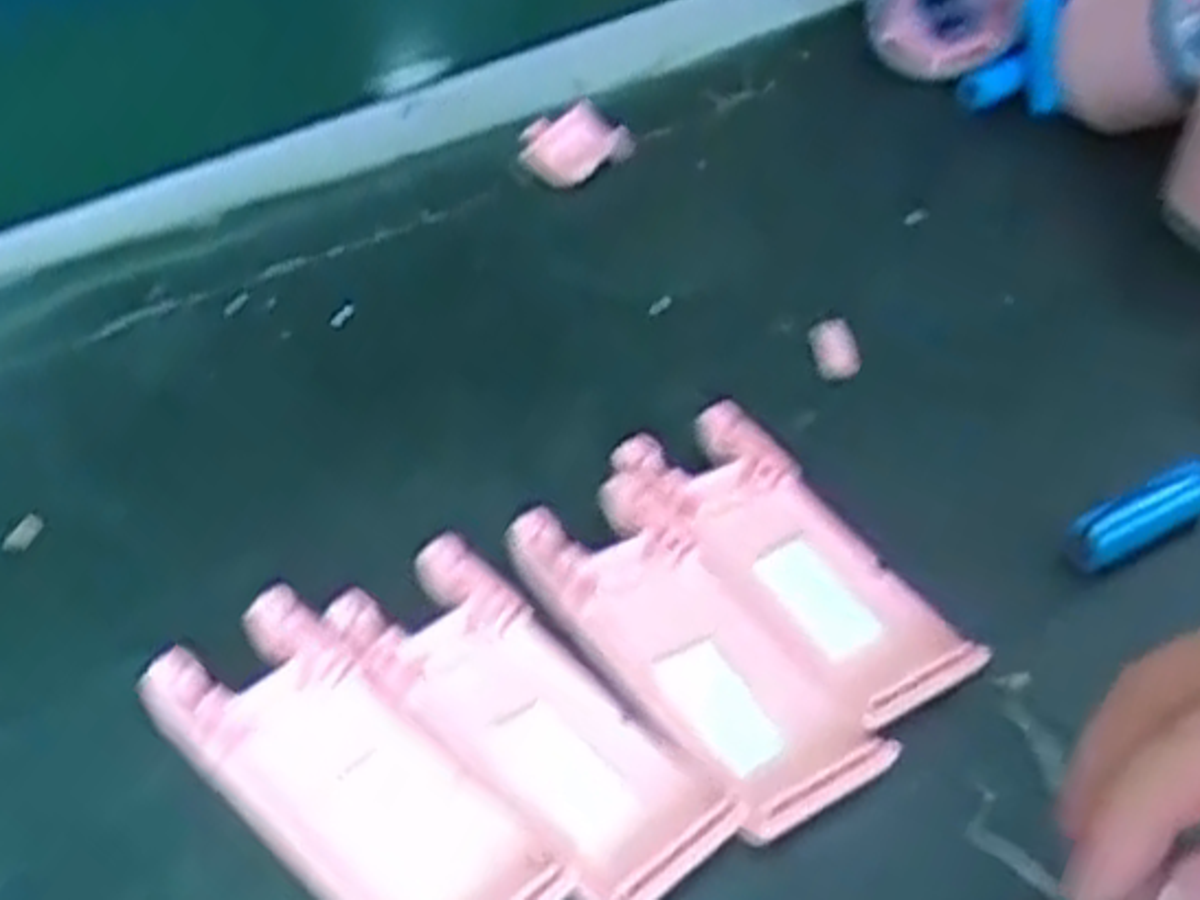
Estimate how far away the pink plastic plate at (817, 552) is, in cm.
38.7
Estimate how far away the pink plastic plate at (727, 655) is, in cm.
36.4
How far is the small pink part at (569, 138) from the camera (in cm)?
53.7
